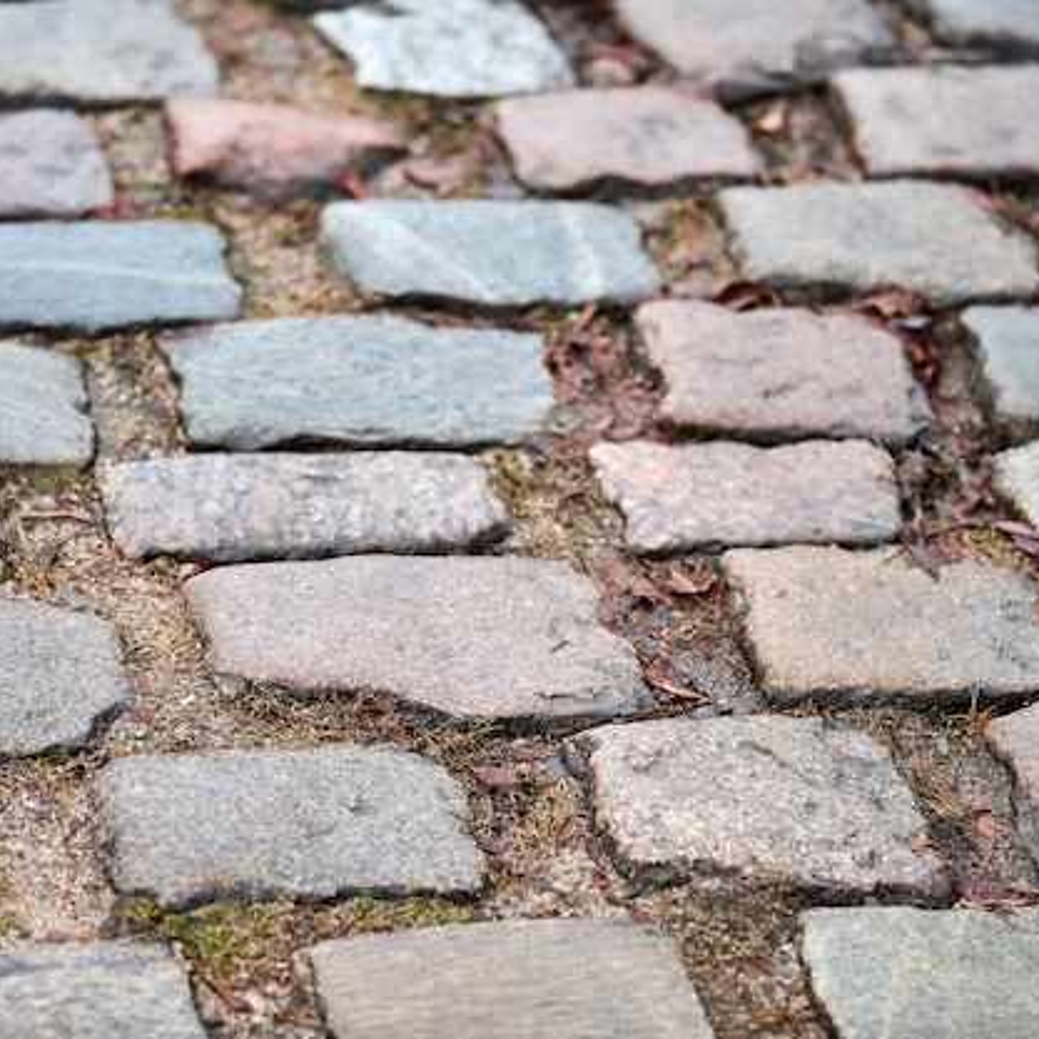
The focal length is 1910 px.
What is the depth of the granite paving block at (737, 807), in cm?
205.9
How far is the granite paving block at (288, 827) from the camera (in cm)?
197.1
